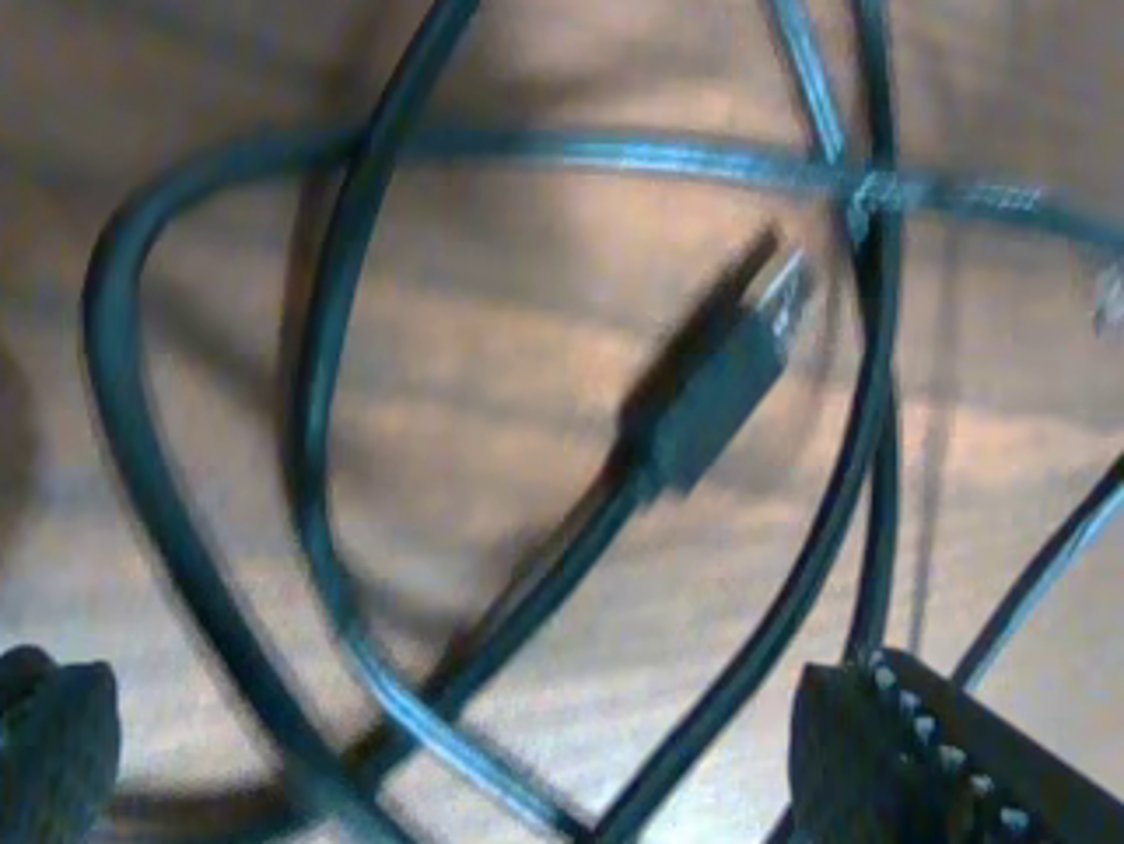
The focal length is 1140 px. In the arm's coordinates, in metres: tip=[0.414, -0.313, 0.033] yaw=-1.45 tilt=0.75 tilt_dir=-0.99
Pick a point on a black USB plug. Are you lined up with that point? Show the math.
Black USB plug: pixel (712, 376)
Going straight down, the gripper lands at: (225, 579)
Gap right in the image: about 0.075 m
Gap up in the image: about 0.014 m
Image right, in the arm's axes = (cos(yaw), sin(yaw)) = (cos(-1.45), sin(-1.45)) = (0.121, -0.993)
Image up, in the arm's axes = (-sin(yaw), cos(yaw)) = (0.993, 0.121)
Move = gap right * image right + gap up * image up = 0.075 * (0.121, -0.993) + 0.014 * (0.993, 0.121) = (0.023, -0.073) m
New position = tip + move = (0.414, -0.313) + (0.023, -0.073) = (0.437, -0.386) m
Length of the move = sqrt(0.023^2 + (-0.073)^2) = 0.077 m
Lined up (within 0.02 m)? 0.077 >= 0.02, so no
